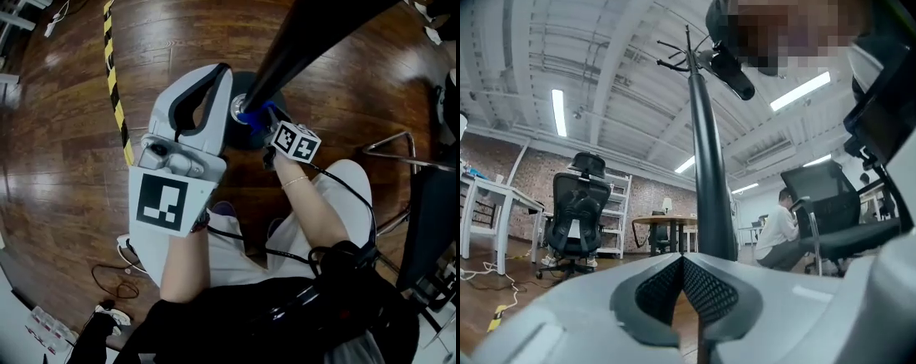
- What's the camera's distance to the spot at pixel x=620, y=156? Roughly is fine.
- 3.3 metres
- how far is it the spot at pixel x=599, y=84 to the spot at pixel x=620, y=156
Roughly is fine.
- 2.1 metres
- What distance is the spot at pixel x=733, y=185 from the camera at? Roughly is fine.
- 5.2 metres
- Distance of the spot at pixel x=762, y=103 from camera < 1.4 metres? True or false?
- false
